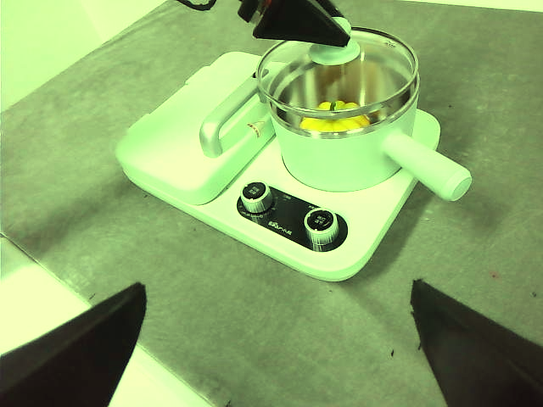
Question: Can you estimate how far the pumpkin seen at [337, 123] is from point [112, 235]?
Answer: 0.342 m

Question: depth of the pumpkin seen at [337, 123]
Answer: 0.361 m

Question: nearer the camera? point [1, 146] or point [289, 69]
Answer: Point [289, 69]

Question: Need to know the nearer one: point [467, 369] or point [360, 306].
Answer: Point [467, 369]

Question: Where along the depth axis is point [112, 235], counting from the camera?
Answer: 0.518 m

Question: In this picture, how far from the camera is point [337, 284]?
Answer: 0.411 m

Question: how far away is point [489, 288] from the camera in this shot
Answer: 0.379 m

